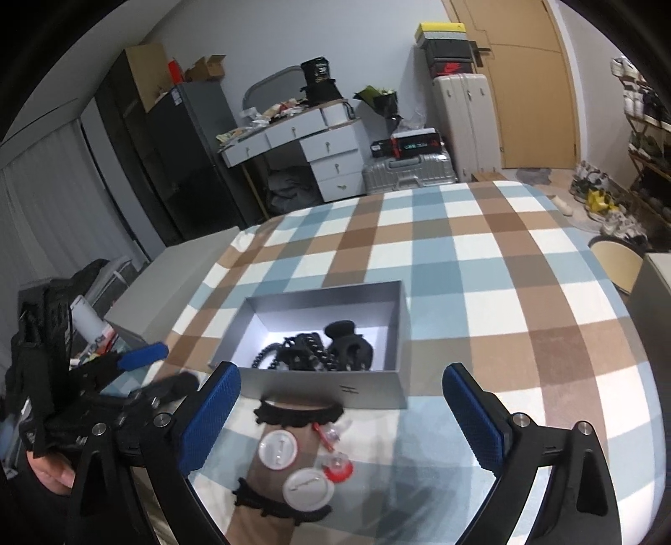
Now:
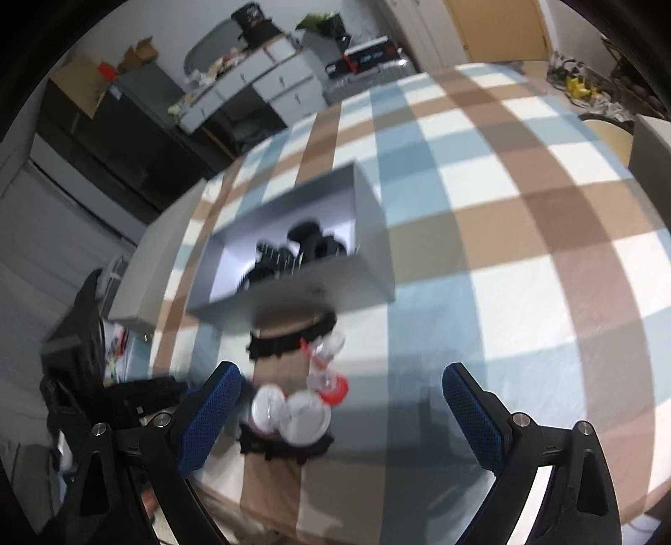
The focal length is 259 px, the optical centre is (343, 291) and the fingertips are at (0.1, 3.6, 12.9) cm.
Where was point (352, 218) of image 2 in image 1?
[383, 325]
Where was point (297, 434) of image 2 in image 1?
[298, 501]
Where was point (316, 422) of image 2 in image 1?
[318, 495]
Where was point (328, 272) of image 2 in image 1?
[363, 379]
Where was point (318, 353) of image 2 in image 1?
[328, 436]
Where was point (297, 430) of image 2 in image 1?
[299, 497]
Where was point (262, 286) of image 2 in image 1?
[298, 373]
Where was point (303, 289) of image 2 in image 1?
[336, 386]
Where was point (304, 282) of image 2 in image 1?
[340, 381]
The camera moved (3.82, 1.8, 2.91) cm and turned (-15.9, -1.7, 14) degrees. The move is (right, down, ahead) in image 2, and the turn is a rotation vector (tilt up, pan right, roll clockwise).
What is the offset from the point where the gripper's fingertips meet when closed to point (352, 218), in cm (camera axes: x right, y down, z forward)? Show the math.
Same point in image 1: (383, 325)
Lens distortion: small
With the camera's turn undone = (383, 325) rotated by (15.9, 1.7, -14) degrees = (389, 242)
Shift in x = 389 - 352 = 37 px
Pixels from centre = 389 - 343 = 46 px
Depth = (focal length * move right - pixels from centre * move ahead) / shift = (259 * 3.82 - 46 * 2.91) / 37 = (989.38 - 133.86) / 37 = 855.52 / 37 = 23.1 cm
Right of the camera: about 0.8 cm
Down from the camera: about -6.7 cm
Offset = (right, down, depth) - fingertips = (0.8, -6.7, 23.1) - (0.1, 3.6, 12.9) = (0.7, -10.3, 10.2) cm
Between the fingers? no
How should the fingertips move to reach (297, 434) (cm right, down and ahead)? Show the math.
Same point in image 1: (298, 501)
Lens distortion: too large to triangulate
Depth: about 16.0 cm
Right of the camera: about -3.2 cm
Down from the camera: about 10.0 cm
Offset = (right, down, depth) - fingertips = (-3.2, 10.0, 16.0) - (0.1, 3.6, 12.9) = (-3.3, 6.4, 3.1) cm
Between the fingers? no
